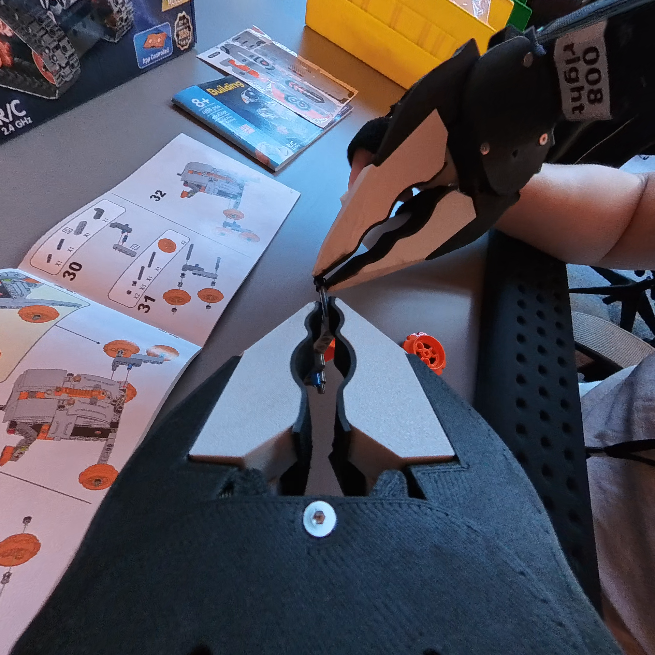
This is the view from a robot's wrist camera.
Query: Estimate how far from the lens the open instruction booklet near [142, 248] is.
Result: 19.9 centimetres
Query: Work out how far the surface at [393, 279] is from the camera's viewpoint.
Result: 26.5 centimetres
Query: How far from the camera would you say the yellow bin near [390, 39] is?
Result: 39.9 centimetres
